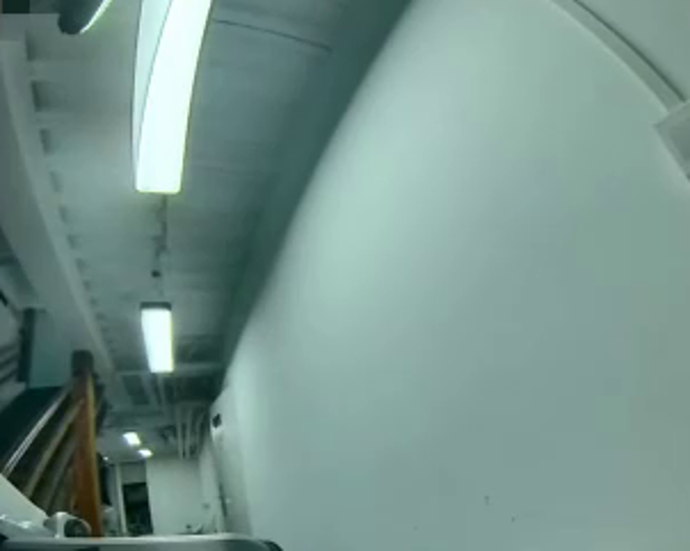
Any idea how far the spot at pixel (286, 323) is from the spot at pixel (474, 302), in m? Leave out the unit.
1.048
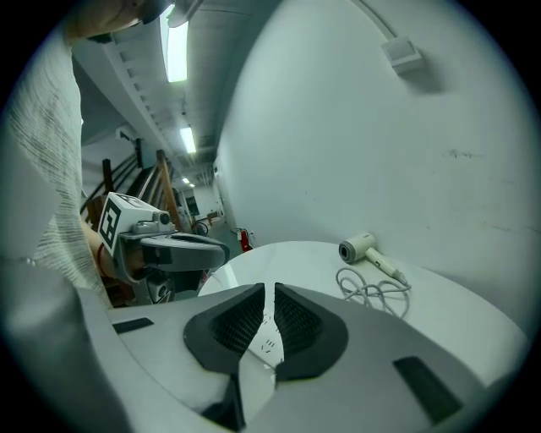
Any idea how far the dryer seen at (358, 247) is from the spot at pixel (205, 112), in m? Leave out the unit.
2.669
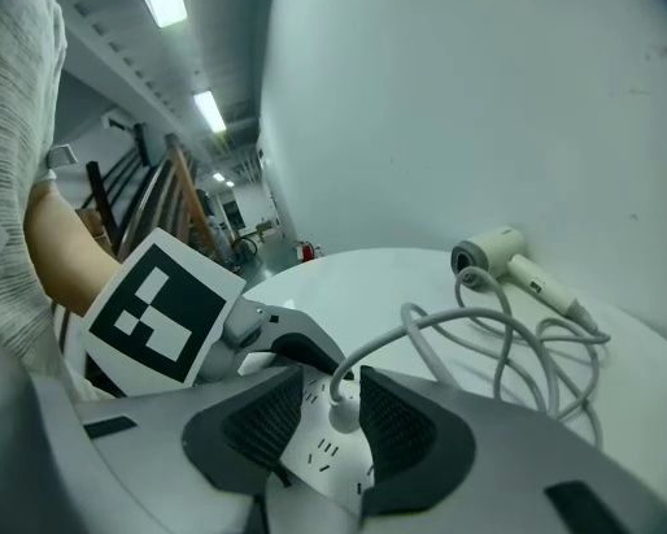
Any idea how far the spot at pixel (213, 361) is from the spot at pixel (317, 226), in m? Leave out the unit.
1.421
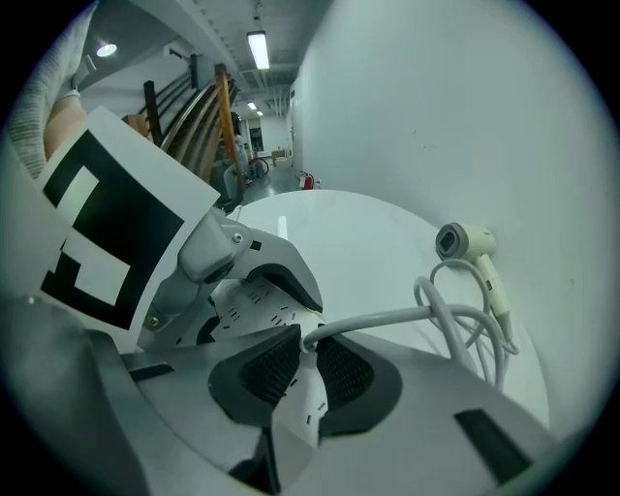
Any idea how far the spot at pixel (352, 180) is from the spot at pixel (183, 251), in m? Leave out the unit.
0.873
